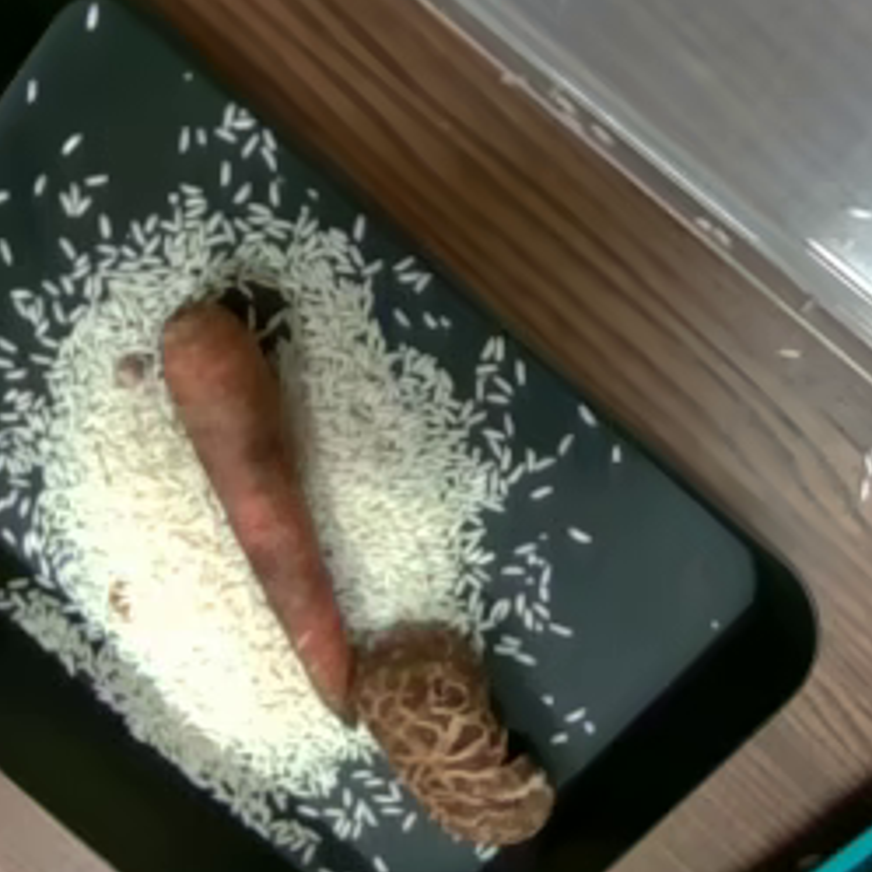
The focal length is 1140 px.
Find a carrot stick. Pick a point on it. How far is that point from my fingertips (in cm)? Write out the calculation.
Where the fingertips would meet: pixel (436, 827), depth ≈ 9.5 cm
Carrot stick: pixel (222, 386), depth ≈ 29.7 cm
Forward = object depth - fingertip depth = 29.7 - 9.5 = 20.2 cm
Right of the fingertips ≈ -5.8 cm
Down from the fingertips ≈ -4.4 cm
Distance = √(forward² + right² + down²) = √(20.2² + (-5.8)² + (-4.4)²) = 21.5 cm
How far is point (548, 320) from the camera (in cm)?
30.5
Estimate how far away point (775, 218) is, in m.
0.289
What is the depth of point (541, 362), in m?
0.307
